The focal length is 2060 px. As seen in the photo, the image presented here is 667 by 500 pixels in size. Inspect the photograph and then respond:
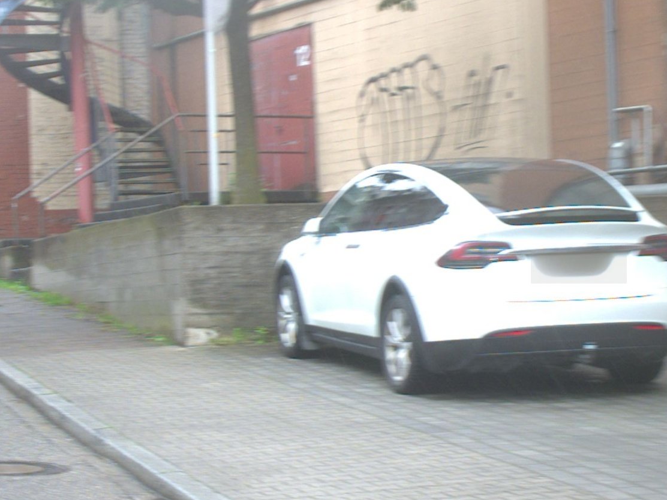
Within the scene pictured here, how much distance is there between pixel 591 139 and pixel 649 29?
67.9 inches

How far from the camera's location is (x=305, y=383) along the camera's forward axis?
1697 centimetres

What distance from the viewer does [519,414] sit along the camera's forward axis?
14.6 m

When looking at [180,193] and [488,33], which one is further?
[180,193]

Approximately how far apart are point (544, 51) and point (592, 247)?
40.8 ft

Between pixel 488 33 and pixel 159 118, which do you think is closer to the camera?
pixel 488 33

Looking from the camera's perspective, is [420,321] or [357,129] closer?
[420,321]

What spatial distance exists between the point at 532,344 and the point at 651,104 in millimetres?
10732

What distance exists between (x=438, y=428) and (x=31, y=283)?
1835 cm

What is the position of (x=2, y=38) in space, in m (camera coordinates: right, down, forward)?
(-5.86, -3.72, 36.16)

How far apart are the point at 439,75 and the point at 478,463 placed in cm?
1678

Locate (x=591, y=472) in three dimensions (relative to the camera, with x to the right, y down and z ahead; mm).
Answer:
(1456, 1251, 11712)

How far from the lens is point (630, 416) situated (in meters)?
14.3

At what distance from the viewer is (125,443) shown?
13.7 meters

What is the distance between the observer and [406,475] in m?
11.7

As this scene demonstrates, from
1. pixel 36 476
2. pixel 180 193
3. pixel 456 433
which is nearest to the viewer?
pixel 36 476

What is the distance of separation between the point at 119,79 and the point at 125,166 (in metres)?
3.74

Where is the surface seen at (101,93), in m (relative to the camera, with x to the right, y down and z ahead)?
(-3.86, -2.59, 34.16)

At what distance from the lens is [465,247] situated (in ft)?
47.0

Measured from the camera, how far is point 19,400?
1728 centimetres

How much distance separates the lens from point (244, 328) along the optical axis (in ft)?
62.5

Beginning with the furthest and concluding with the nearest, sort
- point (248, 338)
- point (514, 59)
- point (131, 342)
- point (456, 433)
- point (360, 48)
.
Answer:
1. point (360, 48)
2. point (514, 59)
3. point (131, 342)
4. point (248, 338)
5. point (456, 433)

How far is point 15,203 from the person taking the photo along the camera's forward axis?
36.2 m
